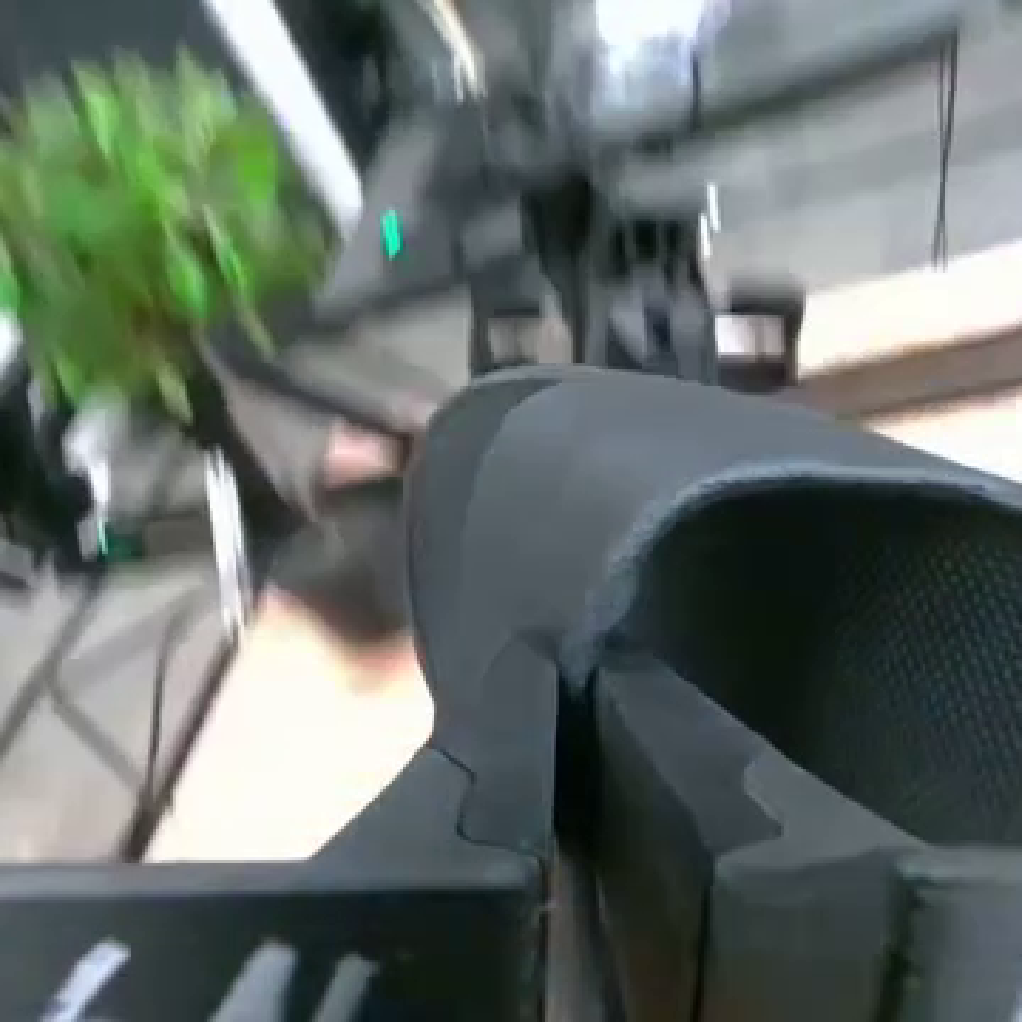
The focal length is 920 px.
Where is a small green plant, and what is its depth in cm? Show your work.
Location: (114, 222)
Opposite edges: (19, 330), (259, 112)
Apparent span = sqrt((259 - 19)^2 + (330 - 112)^2) = 324 px
Actual span: about 18.2 cm
Depth = focal length * actual span / apparent span = 920 * 18.2 / 324 = 51.7 cm
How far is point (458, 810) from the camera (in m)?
0.064
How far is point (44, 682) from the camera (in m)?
2.658
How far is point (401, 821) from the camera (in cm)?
6.3
